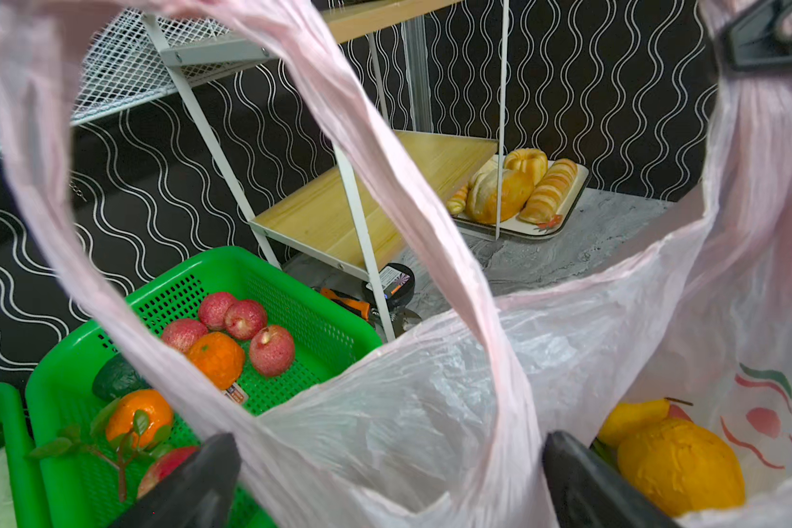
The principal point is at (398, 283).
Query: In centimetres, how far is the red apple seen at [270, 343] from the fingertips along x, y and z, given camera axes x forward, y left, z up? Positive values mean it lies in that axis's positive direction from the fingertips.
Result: [29.8, 14.7, -3.5]
